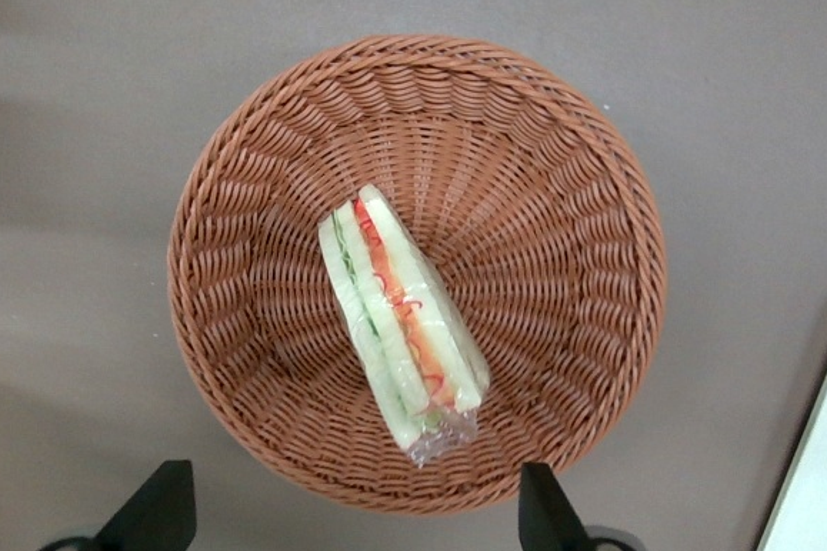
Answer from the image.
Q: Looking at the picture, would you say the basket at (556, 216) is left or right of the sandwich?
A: right
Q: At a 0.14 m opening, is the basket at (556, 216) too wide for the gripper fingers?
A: yes
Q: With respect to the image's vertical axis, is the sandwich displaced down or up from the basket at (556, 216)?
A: down
